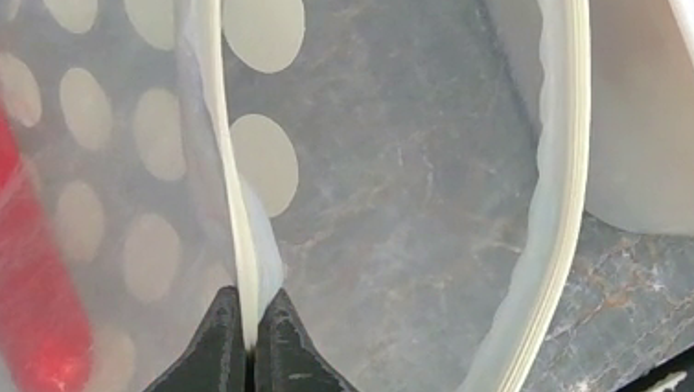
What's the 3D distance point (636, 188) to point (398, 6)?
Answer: approximately 13.7 cm
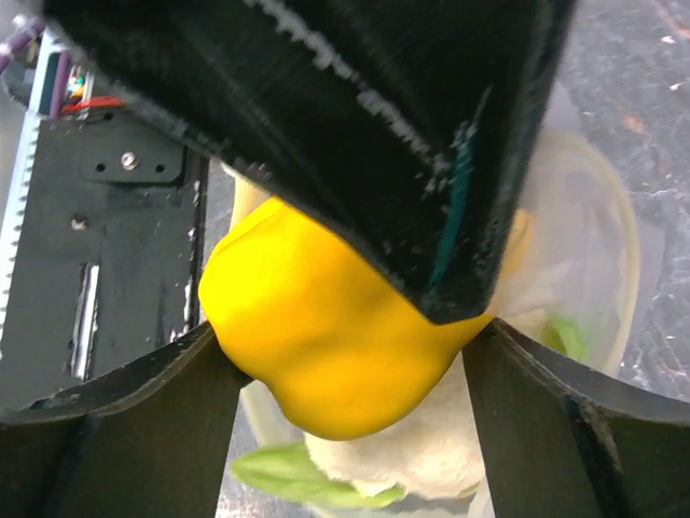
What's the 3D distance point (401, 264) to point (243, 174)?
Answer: approximately 3.0 cm
